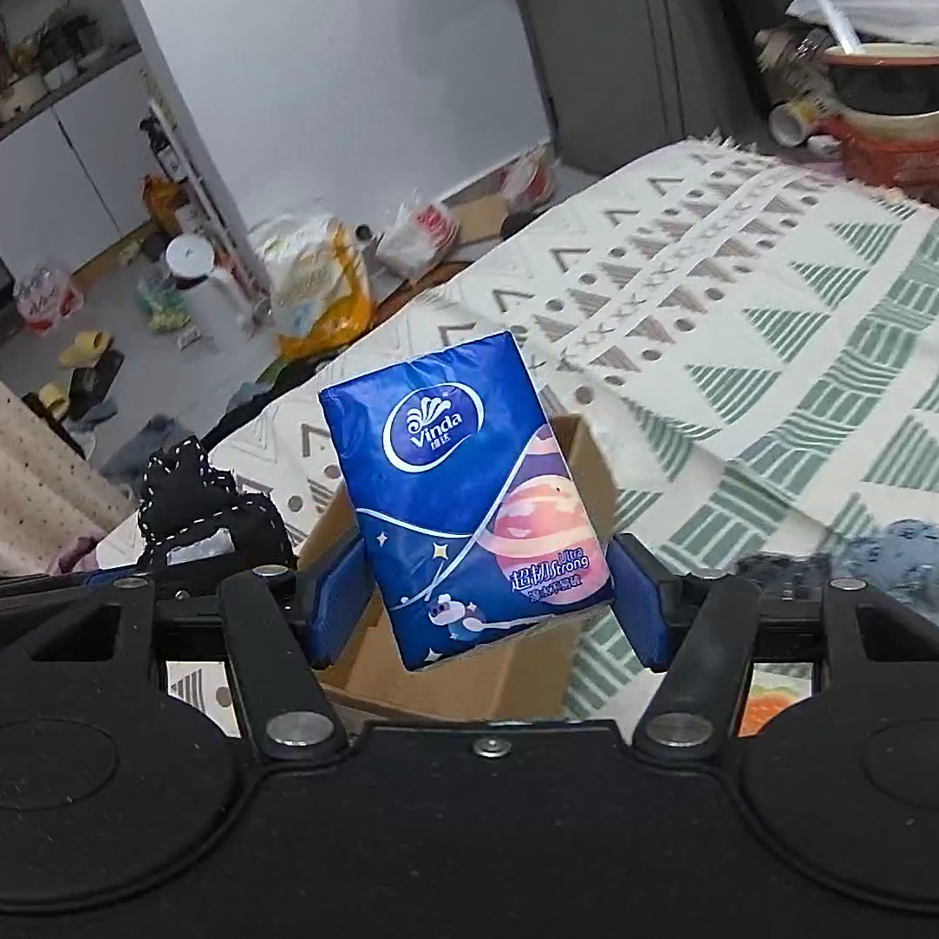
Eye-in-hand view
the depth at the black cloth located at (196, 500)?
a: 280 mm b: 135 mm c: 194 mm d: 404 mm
c: 194 mm
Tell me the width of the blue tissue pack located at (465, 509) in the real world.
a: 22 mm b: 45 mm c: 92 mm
b: 45 mm
